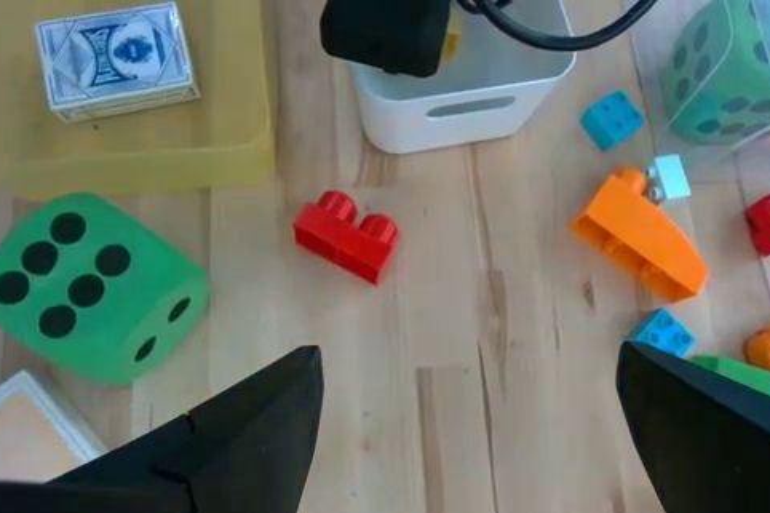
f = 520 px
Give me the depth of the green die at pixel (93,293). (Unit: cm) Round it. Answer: 26 cm
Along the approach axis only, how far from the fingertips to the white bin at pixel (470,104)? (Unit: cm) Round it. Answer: 24 cm
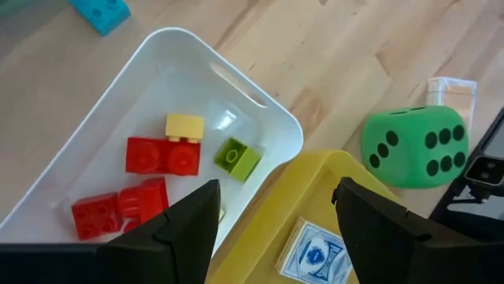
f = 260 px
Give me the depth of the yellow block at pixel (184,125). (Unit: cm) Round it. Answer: 22 cm
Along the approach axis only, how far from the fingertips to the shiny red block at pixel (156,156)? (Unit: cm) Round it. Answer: 10 cm
